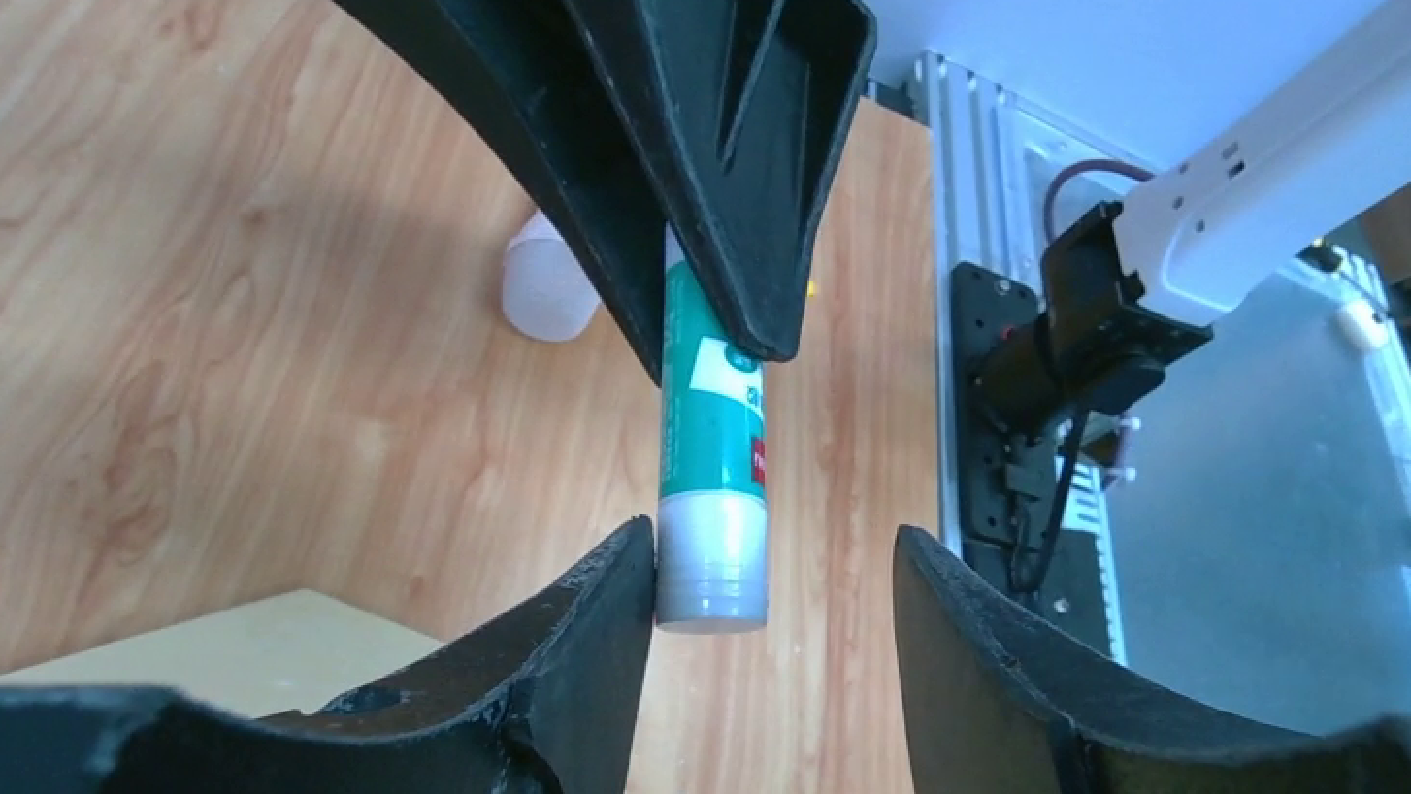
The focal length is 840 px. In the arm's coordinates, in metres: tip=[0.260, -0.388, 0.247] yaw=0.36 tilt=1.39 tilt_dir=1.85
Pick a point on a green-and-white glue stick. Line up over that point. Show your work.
Green-and-white glue stick: pixel (713, 486)
Spot straight below the gripper: (773, 543)
Offset right in the picture ≈ -0.013 m
Offset up in the picture ≈ 0.007 m
Picture right, in the arm's axes = (cos(yaw), sin(yaw)) = (cos(0.36), sin(0.36)) = (0.936, 0.352)
Picture up, in the arm's axes = (-sin(yaw), cos(yaw)) = (-0.352, 0.936)
Move = offset right × picture right + offset up × picture up = -0.013 × (0.936, 0.352) + 0.007 × (-0.352, 0.936) = (-0.015, 0.002) m
Target = tip + move = (0.260, -0.388) + (-0.015, 0.002) = (0.245, -0.386) m
Distance to move = √((-0.015)² + 0.002²) = 0.015 m
Lined up before moving (within 0.02 m)? 0.015 < 0.02, so yes
